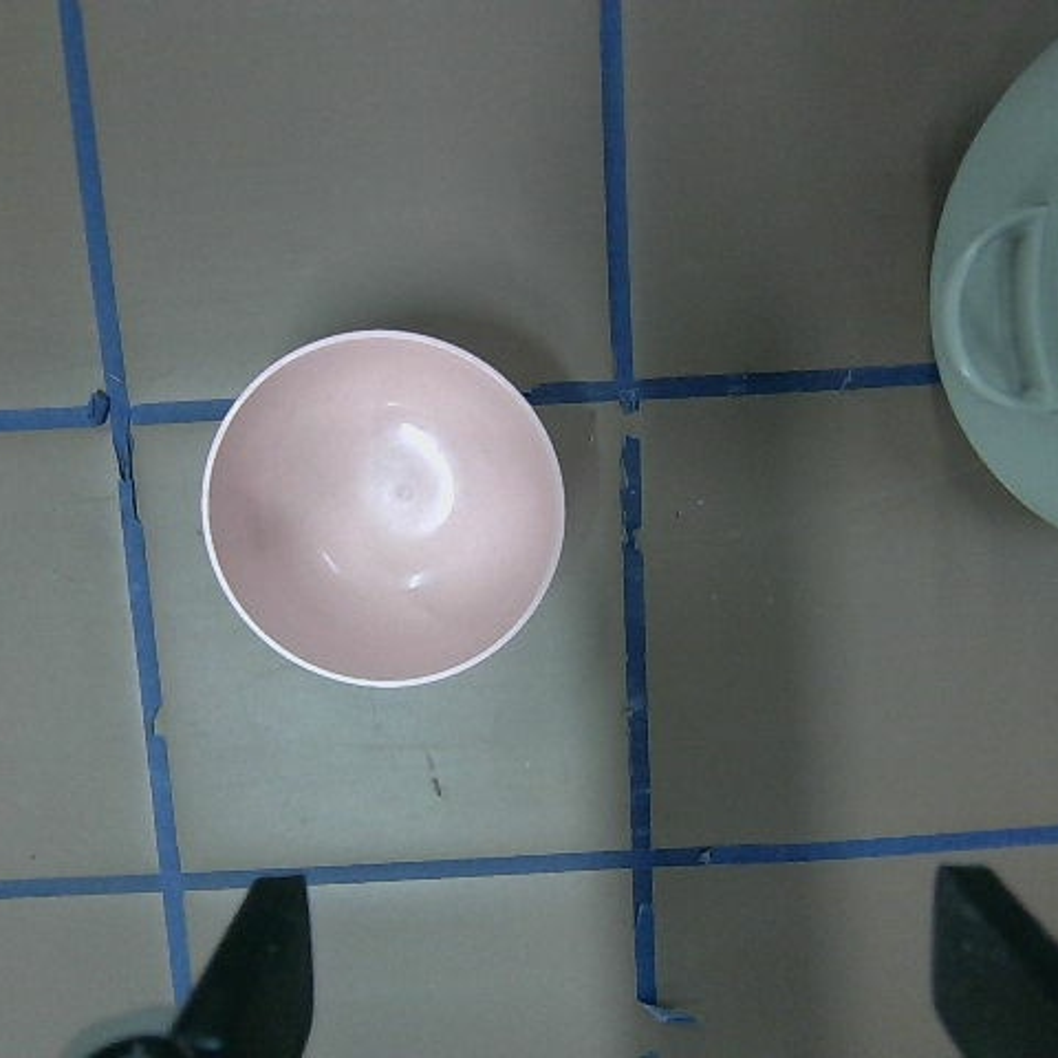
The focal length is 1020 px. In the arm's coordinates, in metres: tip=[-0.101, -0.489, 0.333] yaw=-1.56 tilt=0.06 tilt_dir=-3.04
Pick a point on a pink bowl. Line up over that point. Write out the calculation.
Pink bowl: pixel (384, 486)
Spot straight below the gripper: (561, 564)
Gap right in the image ≈ -0.082 m
Gap up in the image ≈ 0.028 m
Image right, in the arm's axes = (cos(yaw), sin(yaw)) = (cos(-1.56), sin(-1.56)) = (0.011, -1.000)
Image up, in the arm's axes = (-sin(yaw), cos(yaw)) = (1.000, 0.011)
Move = gap right · image right + gap up · image up = -0.082 · (0.011, -1.000) + 0.028 · (1.000, 0.011) = (0.027, 0.082) m
Goal = tip + move = (-0.101, -0.489) + (0.027, 0.082) = (-0.074, -0.407) m
Length of the move = √(0.027² + 0.082²) = 0.086 m
Already lined up (within 0.02 m)? 0.086 ≥ 0.02, so no
